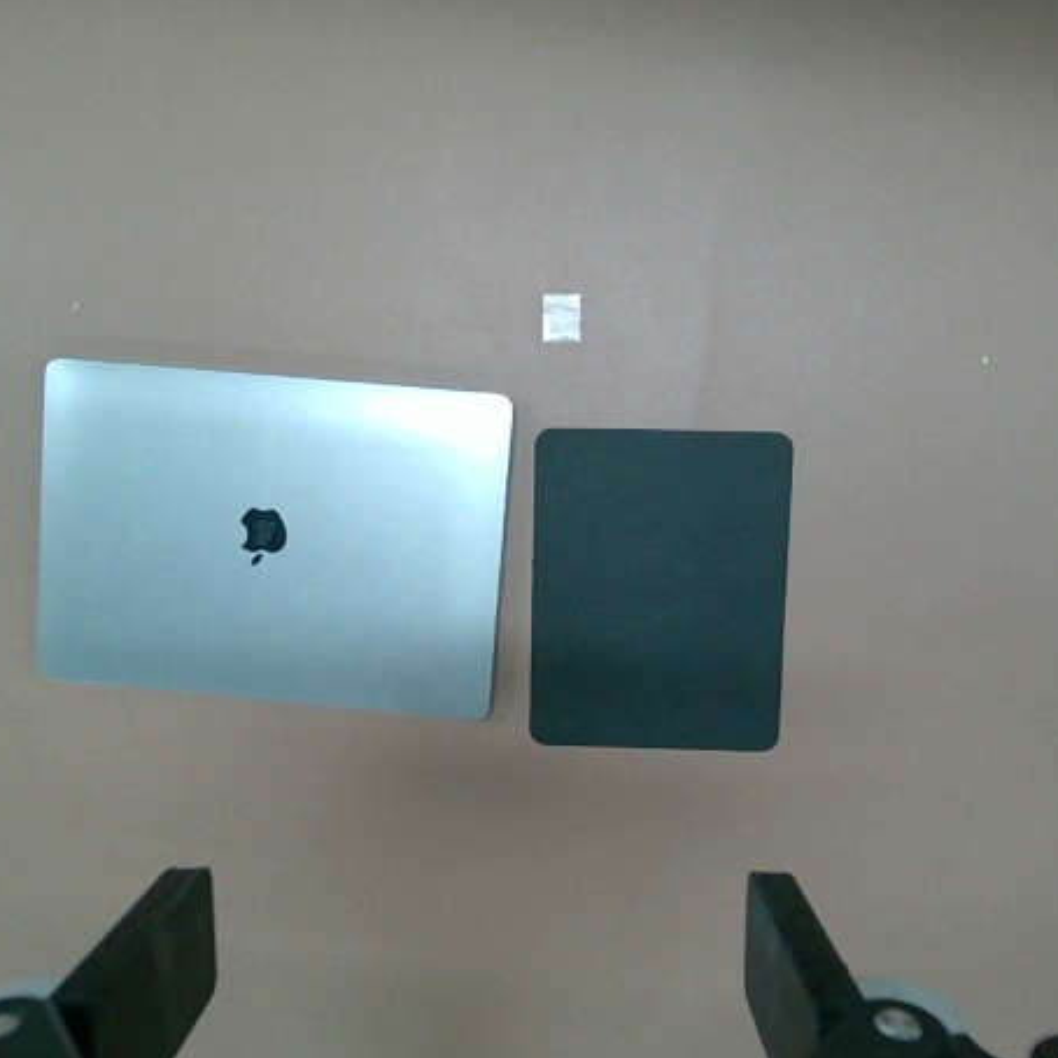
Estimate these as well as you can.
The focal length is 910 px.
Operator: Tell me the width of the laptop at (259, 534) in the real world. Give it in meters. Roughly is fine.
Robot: 0.21 m, roughly.
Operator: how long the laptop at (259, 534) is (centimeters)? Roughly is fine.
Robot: It comes to about 31 cm.
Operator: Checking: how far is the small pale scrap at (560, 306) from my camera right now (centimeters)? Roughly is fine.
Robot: About 57 cm.
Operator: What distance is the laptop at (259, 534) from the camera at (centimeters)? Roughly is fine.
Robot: Approximately 58 cm.
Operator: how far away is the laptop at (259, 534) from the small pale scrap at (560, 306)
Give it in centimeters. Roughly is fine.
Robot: Close to 24 cm.
